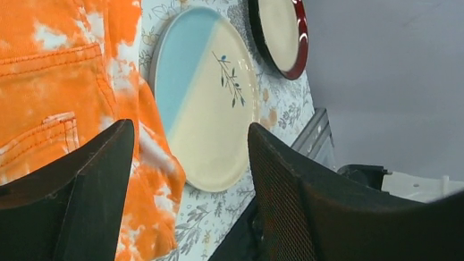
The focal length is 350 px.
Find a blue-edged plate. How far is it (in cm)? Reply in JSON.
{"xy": [203, 81], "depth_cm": 39.6}
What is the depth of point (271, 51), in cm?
56.8
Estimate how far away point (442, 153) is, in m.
0.652
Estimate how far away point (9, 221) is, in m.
0.053
